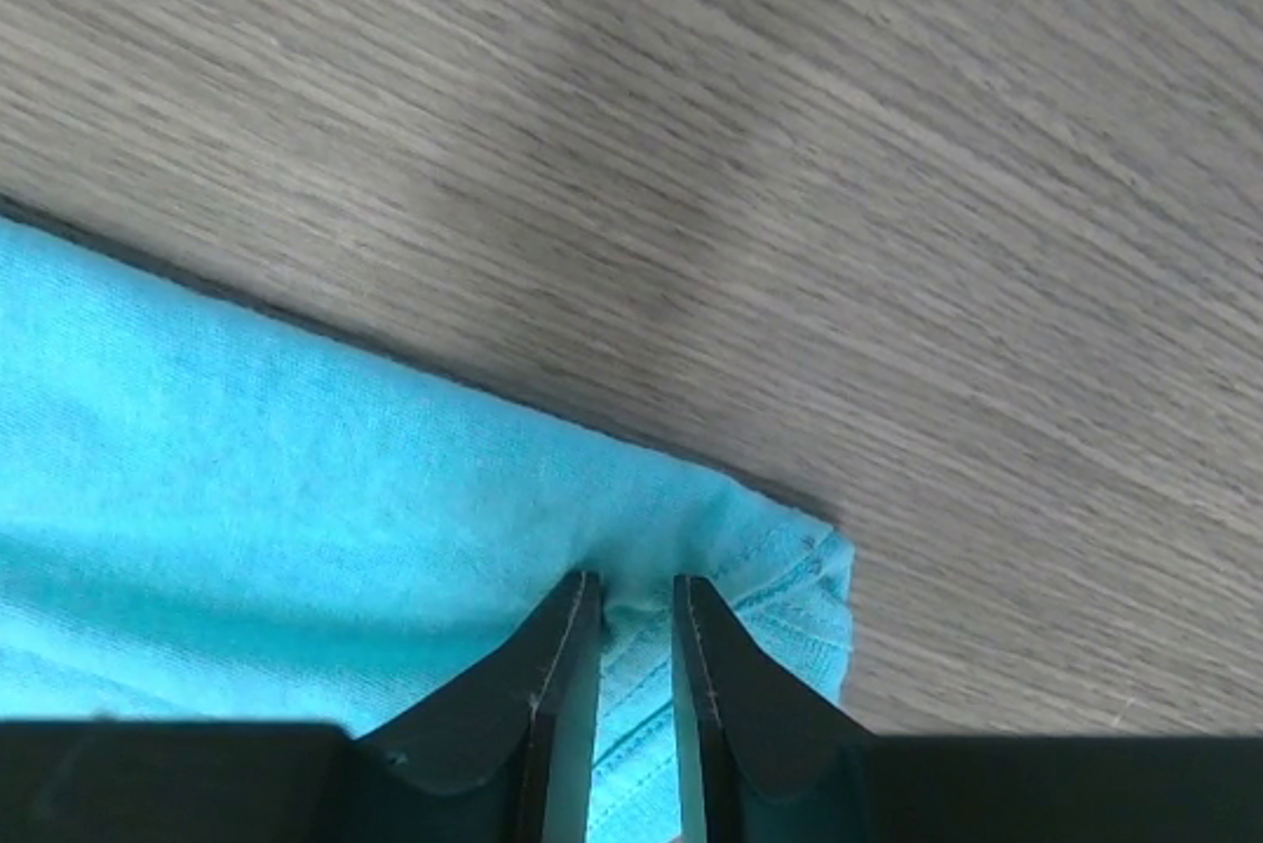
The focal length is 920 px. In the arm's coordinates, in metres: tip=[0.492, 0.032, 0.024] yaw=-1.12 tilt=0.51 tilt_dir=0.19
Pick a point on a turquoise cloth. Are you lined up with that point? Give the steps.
Turquoise cloth: pixel (177, 503)
Where the gripper would land: (628, 592)
Gap right in the image ≈ -0.068 m
Gap up in the image ≈ 0.018 m
Image right, in the arm's axes = (cos(yaw), sin(yaw)) = (cos(-1.12), sin(-1.12)) = (0.436, -0.900)
Image up, in the arm's axes = (-sin(yaw), cos(yaw)) = (0.900, 0.436)
Move = gap right · image right + gap up · image up = -0.068 · (0.436, -0.900) + 0.018 · (0.900, 0.436) = (-0.013, 0.069) m
New position = tip + move = (0.492, 0.032) + (-0.013, 0.069) = (0.479, 0.101) m
Distance to move = √((-0.013)² + 0.069²) = 0.070 m
Lined up (within 0.02 m)? 0.070 ≥ 0.02, so no
